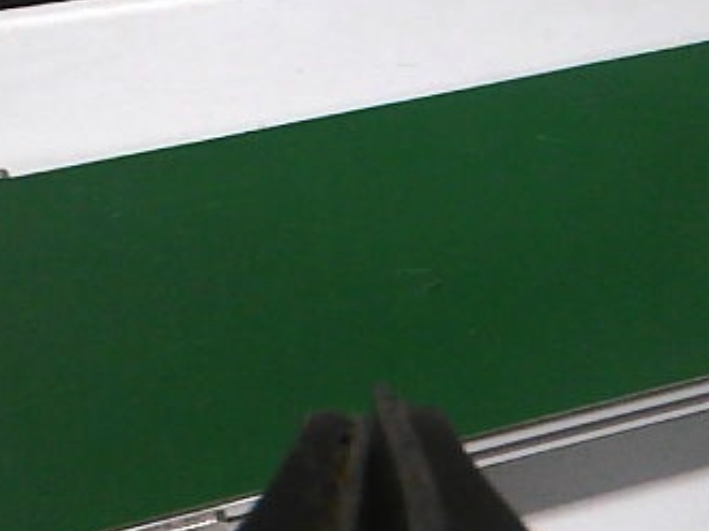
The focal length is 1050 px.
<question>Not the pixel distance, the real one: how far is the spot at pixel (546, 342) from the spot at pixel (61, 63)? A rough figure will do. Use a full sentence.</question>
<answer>A straight line from the spot at pixel (546, 342) to the spot at pixel (61, 63) would be 302mm long.</answer>
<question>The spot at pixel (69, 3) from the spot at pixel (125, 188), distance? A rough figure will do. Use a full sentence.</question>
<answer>The distance from the spot at pixel (69, 3) to the spot at pixel (125, 188) is 208mm.</answer>
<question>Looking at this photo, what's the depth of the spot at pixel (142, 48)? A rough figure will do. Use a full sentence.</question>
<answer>The estimated depth of the spot at pixel (142, 48) from the camera is 534mm.</answer>
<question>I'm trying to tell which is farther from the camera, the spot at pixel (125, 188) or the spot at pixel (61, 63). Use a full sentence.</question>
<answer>Comparing the spot at pixel (125, 188) with the spot at pixel (61, 63), the object at greater depth is the spot at pixel (61, 63).</answer>
